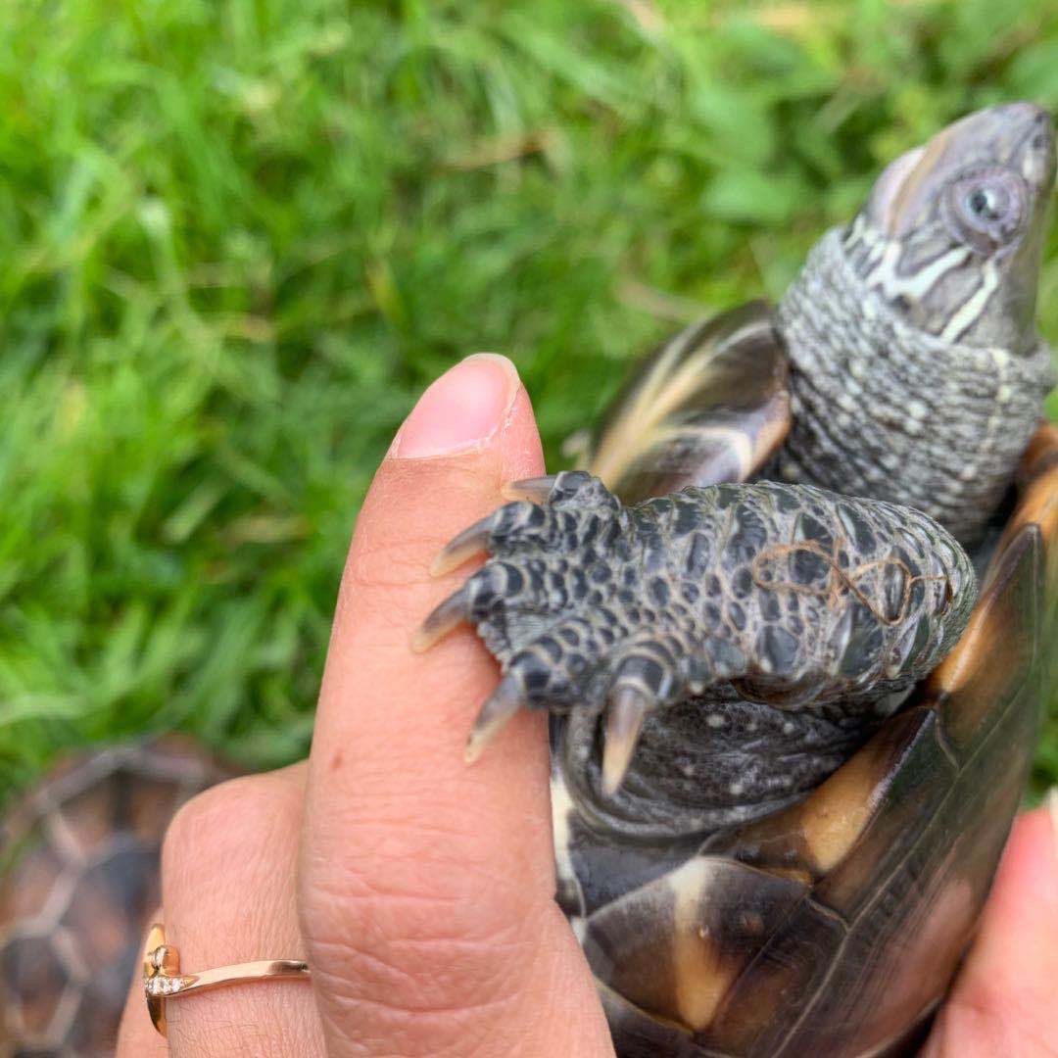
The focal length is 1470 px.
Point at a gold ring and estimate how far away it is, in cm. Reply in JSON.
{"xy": [216, 978], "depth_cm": 13.1}
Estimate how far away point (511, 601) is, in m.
0.115
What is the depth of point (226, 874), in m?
0.141
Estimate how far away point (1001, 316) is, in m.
0.156
